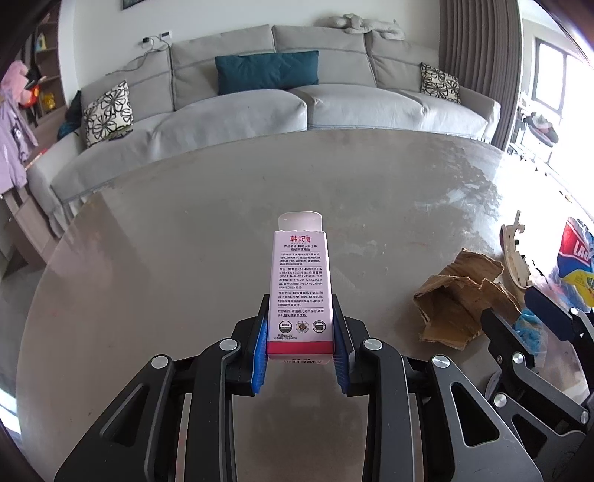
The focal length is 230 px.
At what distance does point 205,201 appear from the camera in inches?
11.28

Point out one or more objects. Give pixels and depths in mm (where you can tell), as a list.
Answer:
- grey soft toy [360, 24]
- long grey sofa [281, 108]: 903 mm
- teal cushion [267, 70]: 1055 mm
- bright window [553, 85]

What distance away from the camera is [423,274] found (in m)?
0.193

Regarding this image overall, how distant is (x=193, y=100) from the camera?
3.710ft

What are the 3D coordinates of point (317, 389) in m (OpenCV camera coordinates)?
(0.013, 0.095, 0.133)

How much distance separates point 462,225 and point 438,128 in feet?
4.337

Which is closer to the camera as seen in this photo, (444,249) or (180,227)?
(444,249)

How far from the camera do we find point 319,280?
0.104m

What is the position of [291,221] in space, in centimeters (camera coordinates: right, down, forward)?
(-0.3, -1.5, 12.9)

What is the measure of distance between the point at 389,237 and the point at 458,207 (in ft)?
0.477

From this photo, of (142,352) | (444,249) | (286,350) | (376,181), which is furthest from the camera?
(376,181)

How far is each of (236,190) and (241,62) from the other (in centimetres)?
126.2

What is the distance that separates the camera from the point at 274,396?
0.130 m

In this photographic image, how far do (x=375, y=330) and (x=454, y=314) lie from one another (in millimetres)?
66

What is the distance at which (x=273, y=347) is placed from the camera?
0.284ft

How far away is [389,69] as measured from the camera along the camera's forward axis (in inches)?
50.15

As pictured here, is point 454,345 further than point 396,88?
No

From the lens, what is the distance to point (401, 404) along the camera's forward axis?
0.047 metres
